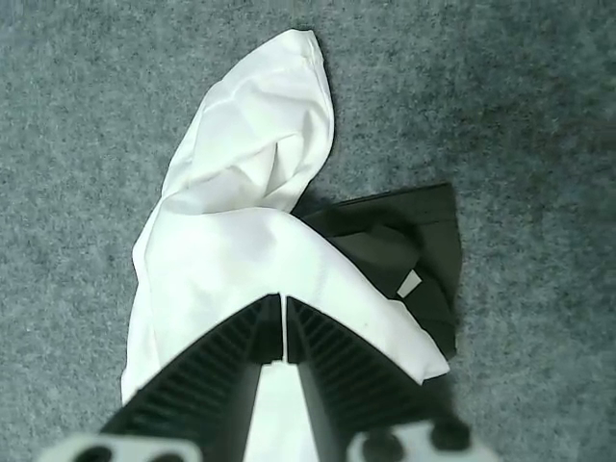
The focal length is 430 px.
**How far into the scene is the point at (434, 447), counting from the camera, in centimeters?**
7.4 cm.

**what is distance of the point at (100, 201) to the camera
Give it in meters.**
0.274 m.

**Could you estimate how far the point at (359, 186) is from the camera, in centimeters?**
23.8 cm.

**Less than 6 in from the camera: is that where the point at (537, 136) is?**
No.

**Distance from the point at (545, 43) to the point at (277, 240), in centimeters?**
16.2 cm.

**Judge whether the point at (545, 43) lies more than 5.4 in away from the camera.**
Yes.

